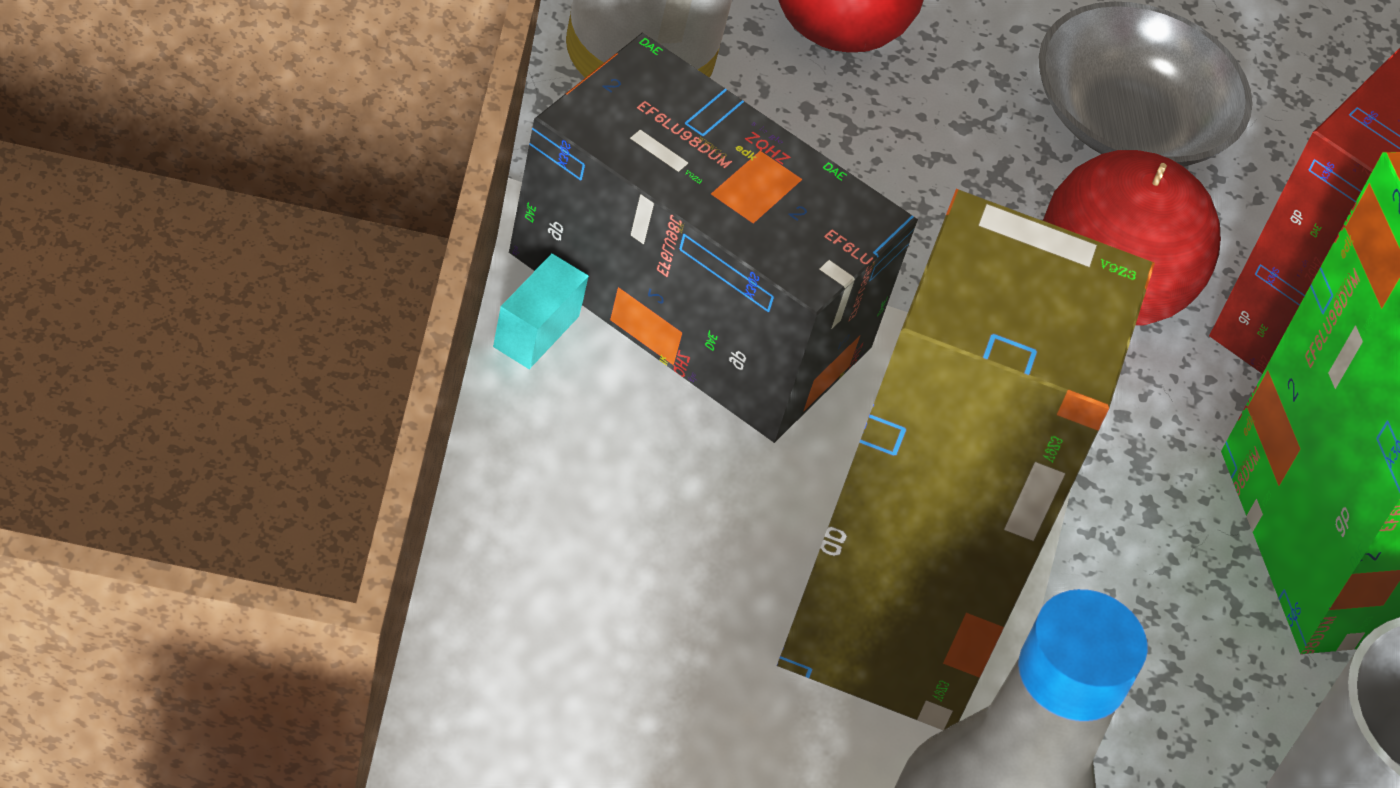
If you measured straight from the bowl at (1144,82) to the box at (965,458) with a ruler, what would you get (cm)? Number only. 38.1
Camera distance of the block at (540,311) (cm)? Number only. 102.7
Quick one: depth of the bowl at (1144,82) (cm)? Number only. 119.5
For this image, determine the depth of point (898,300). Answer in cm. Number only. 109.8
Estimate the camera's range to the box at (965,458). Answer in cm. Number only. 86.4
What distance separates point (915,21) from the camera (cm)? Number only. 119.9
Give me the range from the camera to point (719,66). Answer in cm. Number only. 116.1
